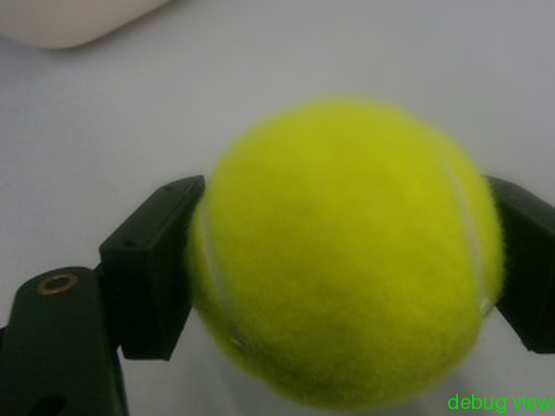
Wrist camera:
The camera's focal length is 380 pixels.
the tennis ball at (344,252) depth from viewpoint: 64 mm.
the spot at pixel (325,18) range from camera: 169 mm.
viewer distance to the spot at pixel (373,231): 63 mm.
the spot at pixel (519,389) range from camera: 111 mm.
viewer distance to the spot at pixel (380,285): 63 mm.
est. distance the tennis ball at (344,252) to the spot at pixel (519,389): 94 mm.
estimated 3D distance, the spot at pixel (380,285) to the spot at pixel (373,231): 9 mm.
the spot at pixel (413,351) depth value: 63 mm.
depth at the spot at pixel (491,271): 69 mm.
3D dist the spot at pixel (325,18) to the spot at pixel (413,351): 153 mm.
